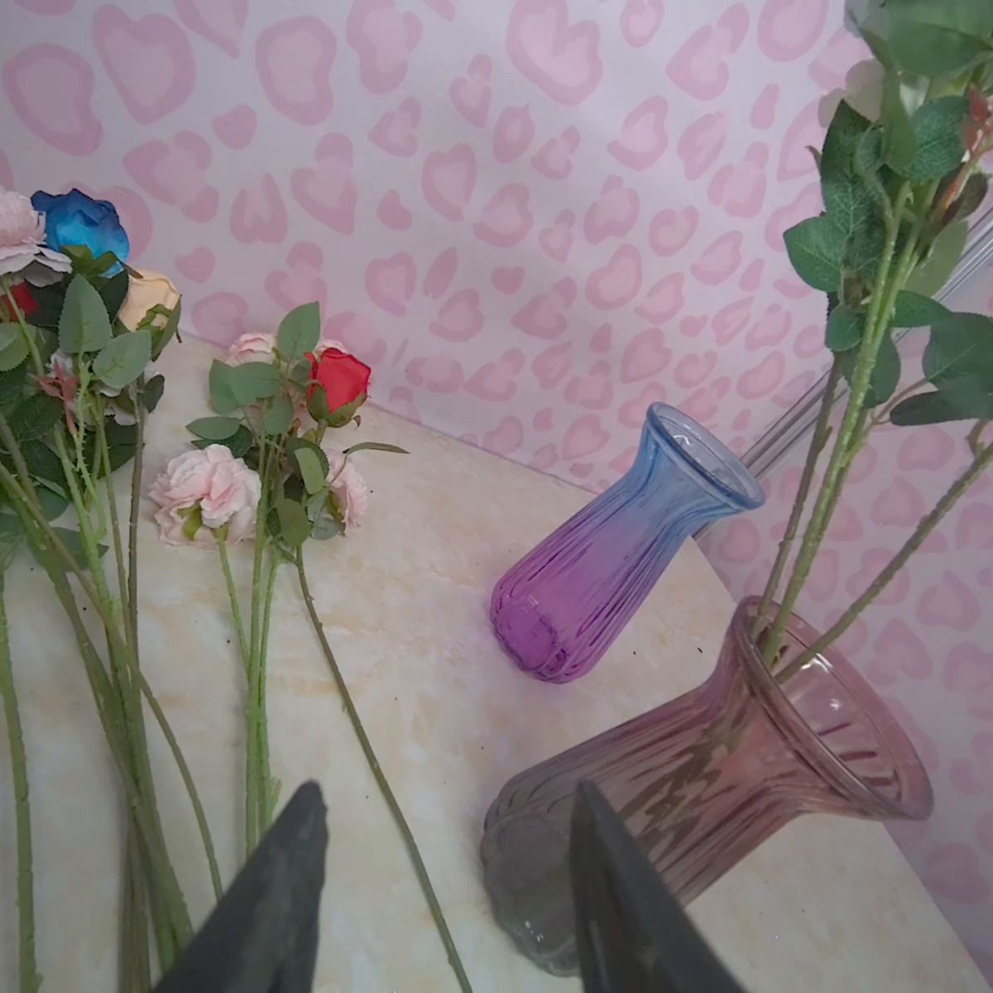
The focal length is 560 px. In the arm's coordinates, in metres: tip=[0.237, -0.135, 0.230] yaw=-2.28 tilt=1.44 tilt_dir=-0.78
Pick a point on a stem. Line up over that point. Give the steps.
Stem: at (351, 712)
Going straight down, the gripper lands: below the image
Offset right in the image ~ 0.064 m
Offset up in the image ~ 0.172 m
Image right, in the arm's axes = (cos(yaw), sin(yaw)) = (cos(-2.28), sin(-2.28)) = (-0.651, -0.759)
Image up, in the arm's axes = (-sin(yaw), cos(yaw)) = (0.759, -0.651)
Move = offset right * image right + offset up * image up = 0.064 * (-0.651, -0.759) + 0.172 * (0.759, -0.651) = (0.089, -0.161) m
Goal = tip + move = (0.237, -0.135) + (0.089, -0.161) = (0.326, -0.296) m
Distance to move = sqrt(0.089**2 + (-0.161)**2) = 0.184 m
Lined up before moving (within 0.02 m)? 0.184 >= 0.02, so no
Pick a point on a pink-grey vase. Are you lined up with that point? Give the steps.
Pink-grey vase: at (759, 750)
Going straight down, the gripper lands: below the image
Offset right in the image ~ 0.170 m
Offset up in the image ~ 0.080 m
Image right, in the arm's axes = (cos(yaw), sin(yaw)) = (cos(-2.28), sin(-2.28)) = (-0.651, -0.759)
Image up, in the arm's axes = (-sin(yaw), cos(yaw)) = (0.759, -0.651)
Move = offset right * image right + offset up * image up = 0.170 * (-0.651, -0.759) + 0.080 * (0.759, -0.651) = (-0.050, -0.181) m
Goal = tip + move = (0.237, -0.135) + (-0.050, -0.181) = (0.187, -0.316) m
Distance to move = sqrt((-0.050)**2 + (-0.181)**2) = 0.188 m
Lined up (within 0.02 m)? 0.188 >= 0.02, so no
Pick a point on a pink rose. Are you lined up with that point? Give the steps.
Pink rose: at (208, 481)
Going straight down, the gripper lands: below the image
Offset right in the image ~ -0.074 m
Offset up in the image ~ 0.261 m
Image right, in the arm's axes = (cos(yaw), sin(yaw)) = (cos(-2.28), sin(-2.28)) = (-0.651, -0.759)
Image up, in the arm's axes = (-sin(yaw), cos(yaw)) = (0.759, -0.651)
Move = offset right * image right + offset up * image up = -0.074 * (-0.651, -0.759) + 0.261 * (0.759, -0.651) = (0.246, -0.114) m
Goal = tip + move = (0.237, -0.135) + (0.246, -0.114) = (0.483, -0.249) m
Distance to move = sqrt(0.246**2 + (-0.114)**2) = 0.271 m
Lined up (within 0.02 m)? 0.271 >= 0.02, so no
